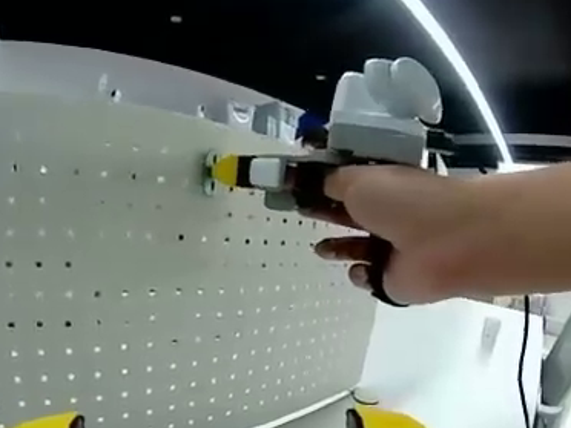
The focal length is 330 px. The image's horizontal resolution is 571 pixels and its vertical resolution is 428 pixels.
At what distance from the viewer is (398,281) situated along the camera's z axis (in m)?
0.184

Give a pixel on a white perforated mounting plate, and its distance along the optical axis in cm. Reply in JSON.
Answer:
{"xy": [102, 290], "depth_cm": 23.5}

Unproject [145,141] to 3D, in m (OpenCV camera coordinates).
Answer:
(-0.119, -0.067, 0.261)

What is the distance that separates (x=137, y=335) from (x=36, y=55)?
2873 mm

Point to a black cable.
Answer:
(522, 353)

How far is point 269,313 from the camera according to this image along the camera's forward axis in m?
0.367

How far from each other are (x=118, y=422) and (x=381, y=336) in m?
0.797

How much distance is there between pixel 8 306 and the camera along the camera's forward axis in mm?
178

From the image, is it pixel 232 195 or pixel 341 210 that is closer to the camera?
pixel 341 210

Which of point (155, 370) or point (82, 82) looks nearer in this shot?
point (155, 370)

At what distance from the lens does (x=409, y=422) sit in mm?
88

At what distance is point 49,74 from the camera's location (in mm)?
1984

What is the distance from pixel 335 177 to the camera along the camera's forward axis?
0.210 m

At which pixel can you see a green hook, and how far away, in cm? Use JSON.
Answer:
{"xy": [211, 172], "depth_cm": 30.7}

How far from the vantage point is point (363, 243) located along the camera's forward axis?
247 millimetres

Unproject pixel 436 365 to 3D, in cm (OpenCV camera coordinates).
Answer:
(39.0, 34.2, 67.2)

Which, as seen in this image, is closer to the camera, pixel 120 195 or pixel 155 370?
pixel 120 195

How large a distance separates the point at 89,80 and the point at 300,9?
183.7 centimetres

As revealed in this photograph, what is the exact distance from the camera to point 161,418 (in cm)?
27.2

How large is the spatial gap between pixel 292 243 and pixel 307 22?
2705 millimetres
